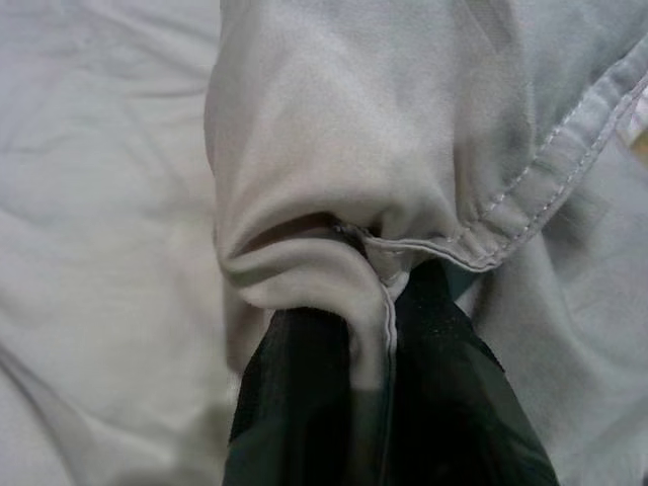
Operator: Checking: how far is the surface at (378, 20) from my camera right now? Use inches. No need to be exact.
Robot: Estimated at 3 in.
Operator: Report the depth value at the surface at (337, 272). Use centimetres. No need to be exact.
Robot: Somewhere near 6 cm.
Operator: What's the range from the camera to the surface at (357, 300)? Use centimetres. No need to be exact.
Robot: I'd say 6 cm.
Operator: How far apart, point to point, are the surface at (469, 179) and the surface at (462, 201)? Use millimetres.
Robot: Estimated: 4 mm.
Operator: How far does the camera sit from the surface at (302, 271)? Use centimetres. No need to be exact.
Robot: 7 cm or so.
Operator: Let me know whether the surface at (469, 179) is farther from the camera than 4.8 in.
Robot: no
